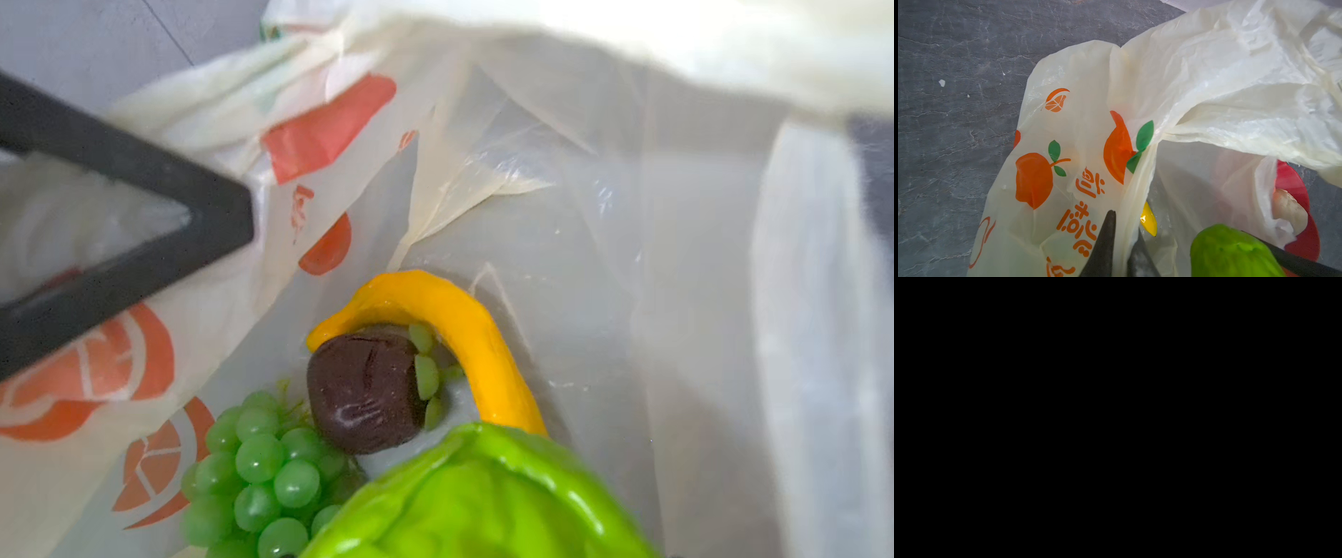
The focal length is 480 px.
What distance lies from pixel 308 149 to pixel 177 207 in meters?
0.035

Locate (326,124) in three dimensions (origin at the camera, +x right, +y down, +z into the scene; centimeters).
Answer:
(-3.2, -3.9, 13.6)

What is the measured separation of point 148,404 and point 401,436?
121 millimetres

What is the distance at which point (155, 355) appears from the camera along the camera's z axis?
0.131 meters

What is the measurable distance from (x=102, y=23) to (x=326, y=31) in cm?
48.7

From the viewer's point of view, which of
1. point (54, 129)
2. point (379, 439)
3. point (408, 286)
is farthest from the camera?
point (408, 286)

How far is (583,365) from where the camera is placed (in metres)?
0.239

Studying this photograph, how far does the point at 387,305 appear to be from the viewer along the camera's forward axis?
271 millimetres

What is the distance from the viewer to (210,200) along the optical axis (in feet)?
0.392

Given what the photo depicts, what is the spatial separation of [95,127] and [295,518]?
0.161 m

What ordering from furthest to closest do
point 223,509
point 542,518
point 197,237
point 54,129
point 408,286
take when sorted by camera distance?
point 408,286 > point 223,509 > point 197,237 > point 54,129 > point 542,518

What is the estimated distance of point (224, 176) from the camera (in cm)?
12.3

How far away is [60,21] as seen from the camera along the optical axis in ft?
1.506

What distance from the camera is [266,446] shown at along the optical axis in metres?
0.215

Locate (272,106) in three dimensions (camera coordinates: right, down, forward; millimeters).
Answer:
(-42, -39, 125)

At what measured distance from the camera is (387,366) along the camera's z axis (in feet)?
0.754

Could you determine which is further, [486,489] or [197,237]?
[197,237]

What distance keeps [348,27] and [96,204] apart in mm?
66

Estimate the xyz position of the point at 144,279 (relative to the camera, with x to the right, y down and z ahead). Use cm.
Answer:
(-6.8, 0.0, 11.5)

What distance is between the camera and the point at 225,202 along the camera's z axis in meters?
0.123

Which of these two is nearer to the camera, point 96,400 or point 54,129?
point 54,129

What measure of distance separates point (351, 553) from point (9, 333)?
0.268 feet

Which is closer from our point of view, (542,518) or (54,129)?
(542,518)
